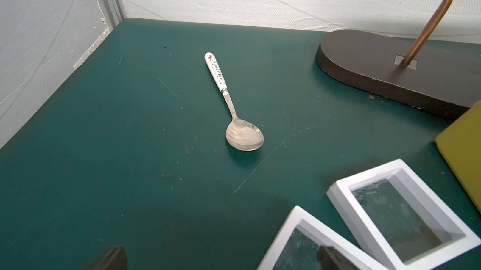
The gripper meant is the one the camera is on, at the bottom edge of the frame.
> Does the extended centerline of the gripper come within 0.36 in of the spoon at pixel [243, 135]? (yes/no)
no
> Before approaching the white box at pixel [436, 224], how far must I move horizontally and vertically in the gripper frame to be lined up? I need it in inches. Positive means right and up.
(+6.2, -1.1)
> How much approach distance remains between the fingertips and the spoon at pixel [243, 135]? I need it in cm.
11.5
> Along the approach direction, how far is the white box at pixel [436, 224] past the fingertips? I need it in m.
0.045
